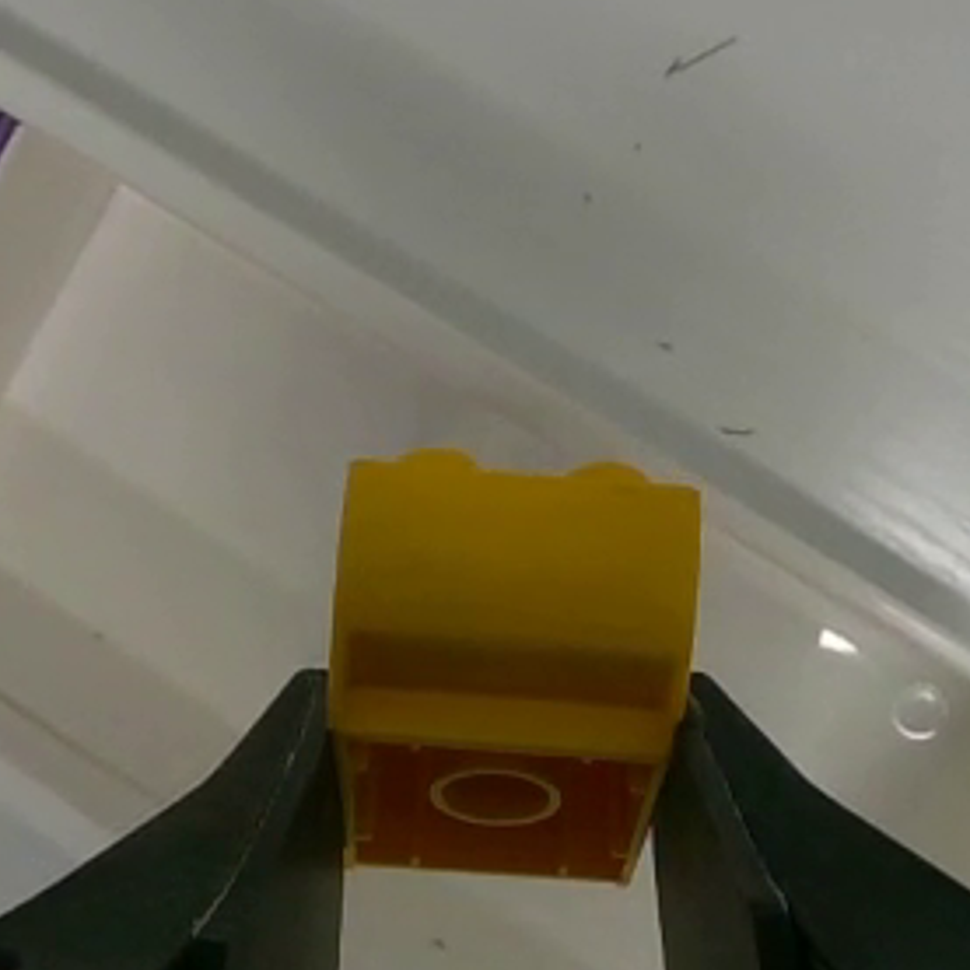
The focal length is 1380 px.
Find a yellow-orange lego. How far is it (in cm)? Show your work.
Location: (516, 614)
Opposite edges: (334, 653), (687, 677)
Apparent size = √((687 − 334)² + (677 − 653)²) = 354 px
Actual size ≈ 3.2 cm
Distance from the camera = focal length × actual size / apparent size = 1380 × 3.2 / 354 = 12.5 cm
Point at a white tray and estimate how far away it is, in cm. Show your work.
Location: (19, 485)
Opposite edges: (53, 818), (375, 248)
Apparent size = √((375 − 53)² + (818 − 248)²) = 655 px
Actual size ≈ 11.5 cm
Distance from the camera = focal length × actual size / apparent size = 1380 × 11.5 / 655 = 24.2 cm
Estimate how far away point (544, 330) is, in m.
0.25
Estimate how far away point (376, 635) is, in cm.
12.2
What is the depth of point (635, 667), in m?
0.12
